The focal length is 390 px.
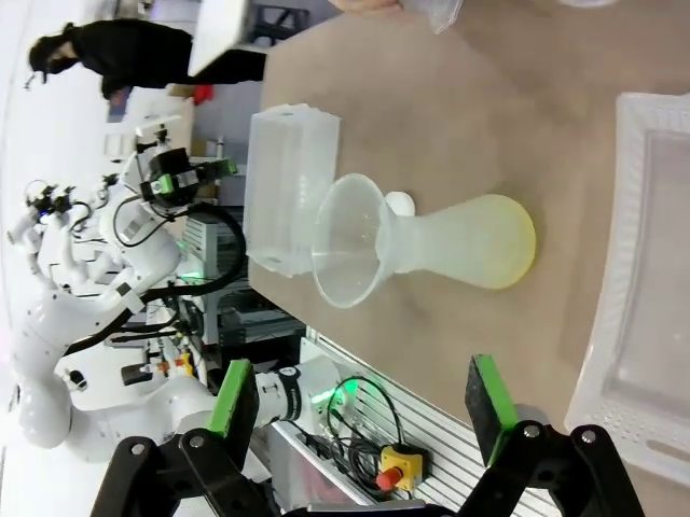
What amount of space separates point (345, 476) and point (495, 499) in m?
0.918

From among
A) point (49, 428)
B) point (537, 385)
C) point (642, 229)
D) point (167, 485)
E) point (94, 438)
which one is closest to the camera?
point (167, 485)

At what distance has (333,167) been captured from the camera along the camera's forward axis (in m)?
0.648

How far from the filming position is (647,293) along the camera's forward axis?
28.6cm

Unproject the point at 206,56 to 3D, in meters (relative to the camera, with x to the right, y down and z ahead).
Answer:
(-0.524, -0.770, 1.235)

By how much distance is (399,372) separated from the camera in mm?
557

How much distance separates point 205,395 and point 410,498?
49.2 cm

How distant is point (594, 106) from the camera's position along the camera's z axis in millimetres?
311

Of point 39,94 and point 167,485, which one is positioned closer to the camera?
point 167,485

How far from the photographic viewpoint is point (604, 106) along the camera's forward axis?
302 mm

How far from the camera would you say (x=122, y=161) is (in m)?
3.518

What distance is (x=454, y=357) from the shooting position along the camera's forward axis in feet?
1.558

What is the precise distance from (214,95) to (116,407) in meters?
4.021

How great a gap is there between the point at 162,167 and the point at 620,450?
0.652m

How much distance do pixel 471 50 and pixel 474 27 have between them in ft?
0.108

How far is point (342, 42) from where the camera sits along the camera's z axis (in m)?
0.614

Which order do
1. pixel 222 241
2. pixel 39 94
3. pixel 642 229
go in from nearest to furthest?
1. pixel 642 229
2. pixel 222 241
3. pixel 39 94

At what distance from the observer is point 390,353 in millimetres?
568

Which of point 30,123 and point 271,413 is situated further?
point 30,123

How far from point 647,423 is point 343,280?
1.039 ft

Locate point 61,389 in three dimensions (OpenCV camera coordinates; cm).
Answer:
(-53.5, 23.4, 56.2)

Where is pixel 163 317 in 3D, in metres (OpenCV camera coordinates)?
(-1.224, 0.350, 2.371)
